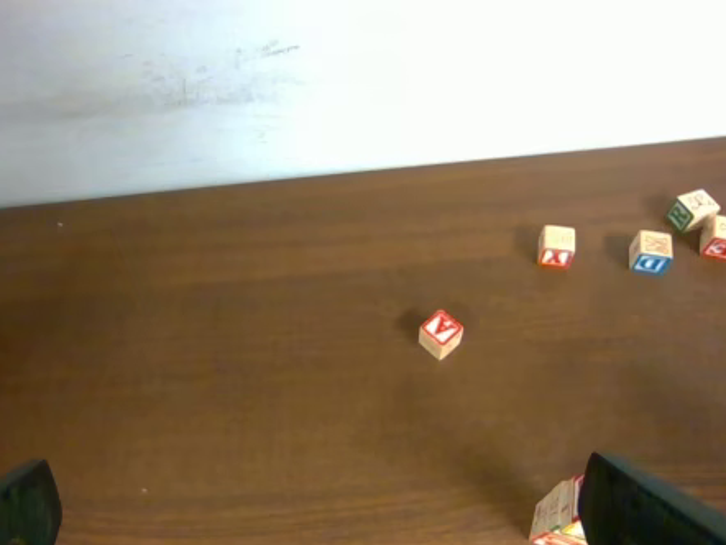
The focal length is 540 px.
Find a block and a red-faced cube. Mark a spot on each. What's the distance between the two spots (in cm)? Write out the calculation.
Block: at (441, 329), depth ~ 50.7 cm
Red-faced cube: at (725, 235), depth ~ 53.0 cm
Gap in the image plane ~ 30.7 cm
Depth gap = 53.0 - 50.7 = 2.3 cm
Distance = sqrt(gap in the image plane**2 + depth gap**2) = sqrt(30.7**2 + 2.3**2) = 30.8 cm
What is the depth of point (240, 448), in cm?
49.4
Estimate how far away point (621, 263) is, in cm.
56.2
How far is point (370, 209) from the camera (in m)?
0.64
